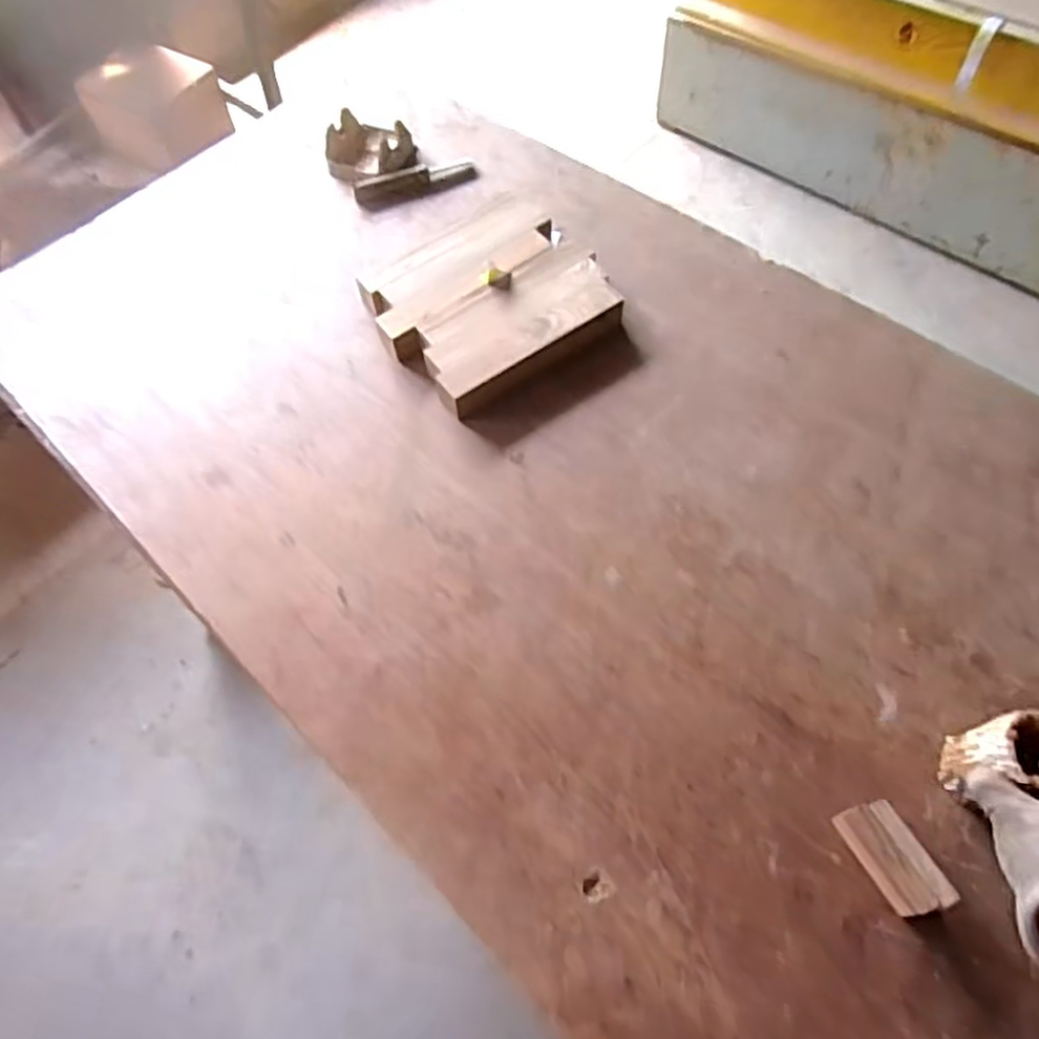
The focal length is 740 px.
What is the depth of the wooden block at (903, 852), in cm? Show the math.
Edge pixels: (853, 806), (935, 913)
True size: about 10.9 cm
Size in the image = sqrt((935 - 853)^2 + (913 - 806)^2) = 135 px
Distance from the camera = focal length * true size / size in the image = 740 * 10.9 / 135 = 59.7 cm
